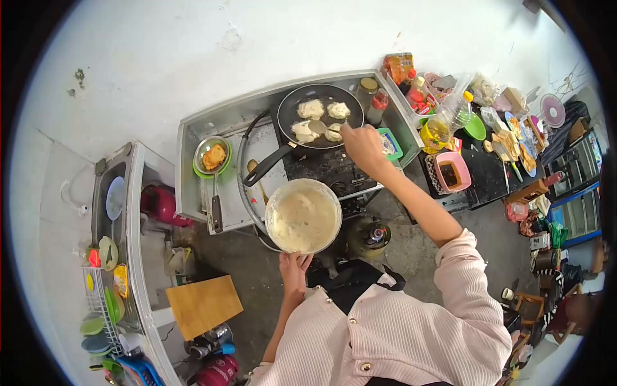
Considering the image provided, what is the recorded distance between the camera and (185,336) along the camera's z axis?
0.617 meters

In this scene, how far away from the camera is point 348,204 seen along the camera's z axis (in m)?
1.216

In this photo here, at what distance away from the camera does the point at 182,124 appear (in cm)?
59.1

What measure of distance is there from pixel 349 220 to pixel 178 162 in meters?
0.992

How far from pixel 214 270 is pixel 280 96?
127.2cm

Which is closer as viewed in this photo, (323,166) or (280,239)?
(280,239)

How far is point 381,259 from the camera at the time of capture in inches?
50.96

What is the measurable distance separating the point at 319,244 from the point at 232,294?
970 mm

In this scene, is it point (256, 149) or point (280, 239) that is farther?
point (256, 149)

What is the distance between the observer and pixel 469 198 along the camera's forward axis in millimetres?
601

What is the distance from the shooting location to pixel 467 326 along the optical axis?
13.6 cm

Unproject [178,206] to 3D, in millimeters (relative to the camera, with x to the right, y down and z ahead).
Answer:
(-409, 25, 501)

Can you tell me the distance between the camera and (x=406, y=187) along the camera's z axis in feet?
1.062

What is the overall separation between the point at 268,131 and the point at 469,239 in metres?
0.760

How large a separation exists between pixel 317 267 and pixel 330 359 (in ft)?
3.720

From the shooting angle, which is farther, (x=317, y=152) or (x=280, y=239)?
(x=317, y=152)

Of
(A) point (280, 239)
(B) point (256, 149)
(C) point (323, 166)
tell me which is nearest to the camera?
(A) point (280, 239)

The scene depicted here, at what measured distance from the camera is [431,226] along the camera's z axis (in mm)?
306

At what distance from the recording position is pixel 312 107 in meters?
0.587

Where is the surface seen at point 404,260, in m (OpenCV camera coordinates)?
(0.664, 0.455, 1.282)

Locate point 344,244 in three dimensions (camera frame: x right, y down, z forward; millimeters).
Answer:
(204, 298, 1245)

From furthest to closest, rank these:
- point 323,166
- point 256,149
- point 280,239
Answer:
point 256,149 → point 323,166 → point 280,239

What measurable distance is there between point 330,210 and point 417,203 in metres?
0.250
